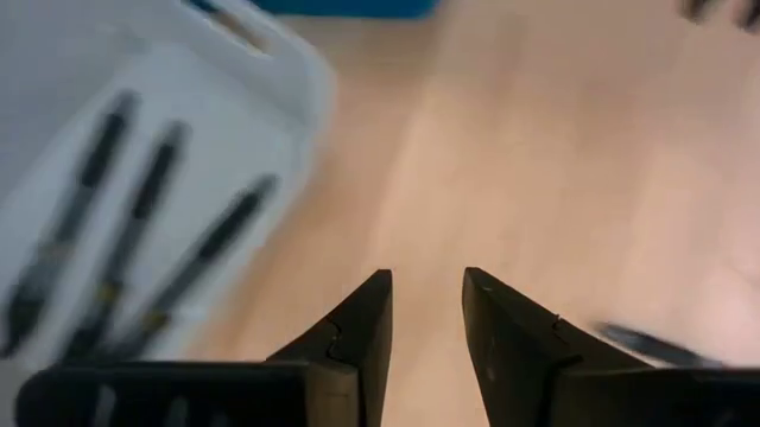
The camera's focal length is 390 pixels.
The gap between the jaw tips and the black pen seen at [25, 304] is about 20 centimeters.
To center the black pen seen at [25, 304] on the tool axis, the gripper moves 19 centimeters to the left and 5 centimeters down.
